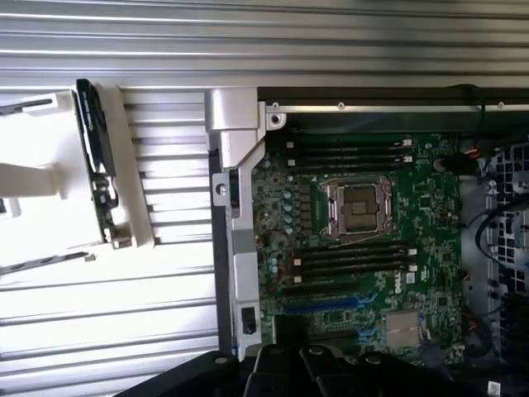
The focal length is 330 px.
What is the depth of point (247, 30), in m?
0.399
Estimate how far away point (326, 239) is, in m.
0.402
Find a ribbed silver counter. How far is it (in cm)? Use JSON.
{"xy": [107, 330], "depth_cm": 38.2}
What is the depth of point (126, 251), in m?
0.382
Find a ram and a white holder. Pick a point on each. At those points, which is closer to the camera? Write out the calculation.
Ram: at (351, 160), depth ≈ 40.3 cm
White holder: at (49, 181), depth ≈ 35.3 cm
Depths: 35.3 < 40.3
Answer: white holder
